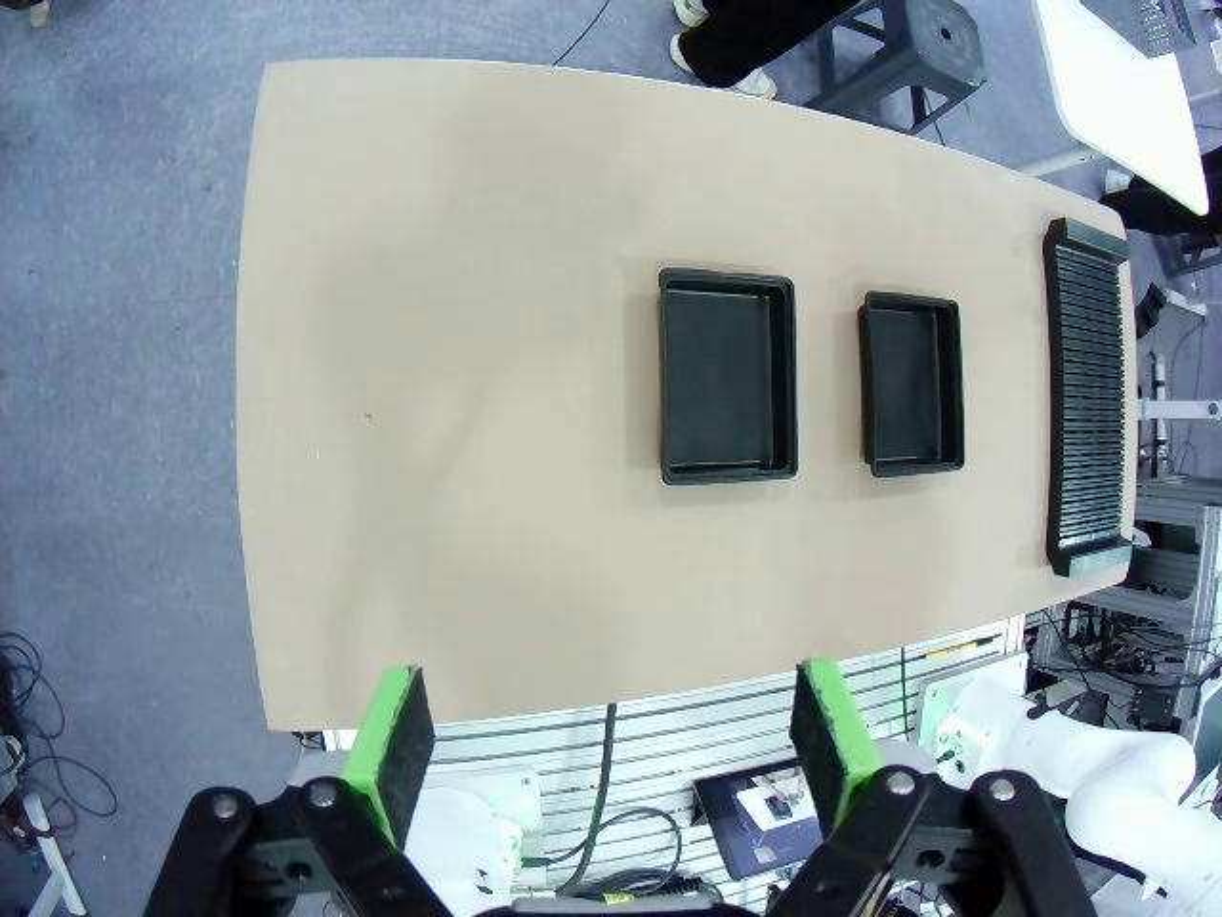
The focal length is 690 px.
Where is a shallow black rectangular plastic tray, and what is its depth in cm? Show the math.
Location: (728, 323)
Opposite edges: (662, 377), (796, 375)
Span in the image = sqrt((796 - 662)^2 + (377 - 375)^2) = 134 px
Physical span ≈ 12.9 cm
Depth = focal length * physical span / span in the image = 690 * 12.9 / 134 = 66.4 cm
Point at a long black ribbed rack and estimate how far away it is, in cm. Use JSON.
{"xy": [1083, 258], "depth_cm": 77.2}
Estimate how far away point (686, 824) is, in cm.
82.6
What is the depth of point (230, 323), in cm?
126.4
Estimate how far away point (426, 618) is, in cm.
57.0
